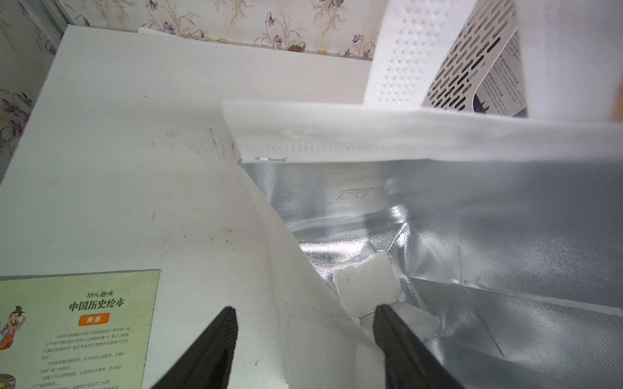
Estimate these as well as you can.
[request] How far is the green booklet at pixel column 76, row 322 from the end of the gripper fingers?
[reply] 0.324 m
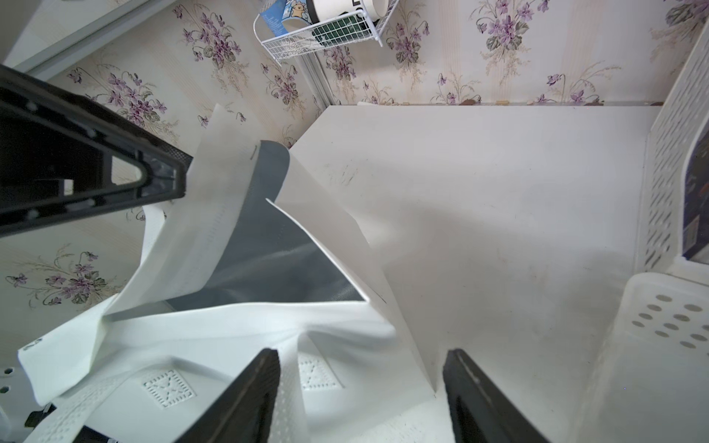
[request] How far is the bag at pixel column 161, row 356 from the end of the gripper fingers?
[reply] 0.147 m
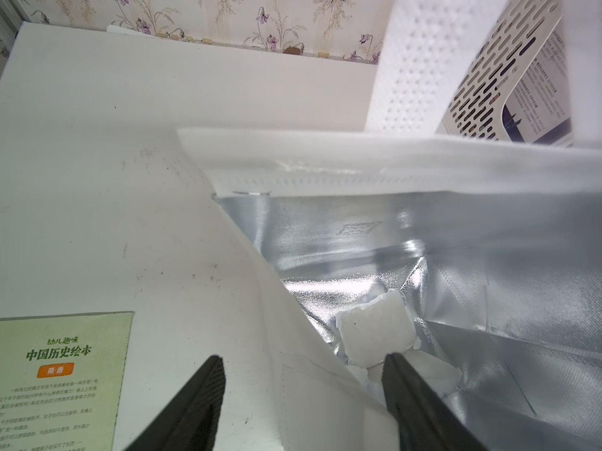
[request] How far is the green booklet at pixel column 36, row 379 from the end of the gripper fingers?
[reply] 0.320 m
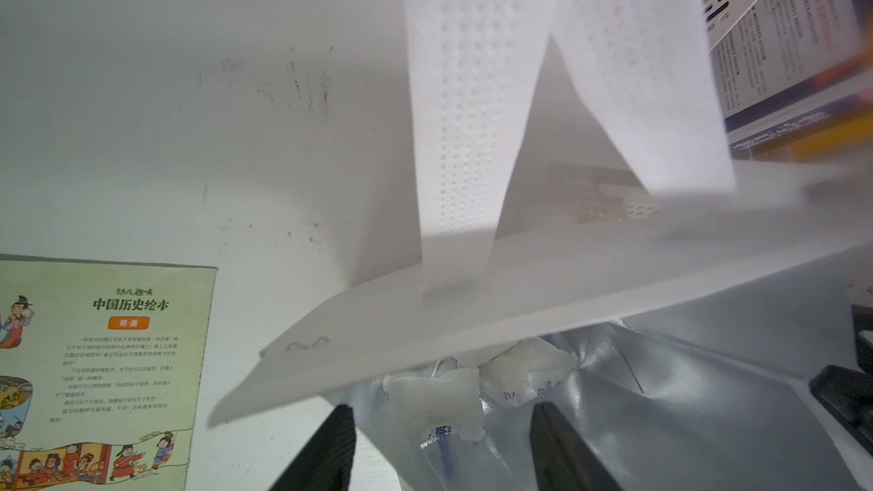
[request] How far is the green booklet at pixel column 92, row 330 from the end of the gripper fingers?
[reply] 0.360 m
